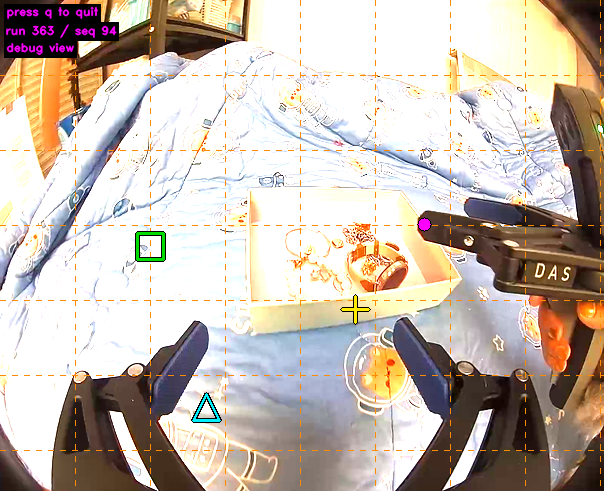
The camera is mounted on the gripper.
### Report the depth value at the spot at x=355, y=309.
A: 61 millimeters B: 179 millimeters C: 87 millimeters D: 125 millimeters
B

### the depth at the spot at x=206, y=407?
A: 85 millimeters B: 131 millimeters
B

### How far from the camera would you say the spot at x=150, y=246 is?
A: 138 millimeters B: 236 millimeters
B

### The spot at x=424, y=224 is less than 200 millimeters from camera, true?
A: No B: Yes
B

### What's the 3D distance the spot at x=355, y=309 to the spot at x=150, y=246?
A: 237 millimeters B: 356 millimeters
A

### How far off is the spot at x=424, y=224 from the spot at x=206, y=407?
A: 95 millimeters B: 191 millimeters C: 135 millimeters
B

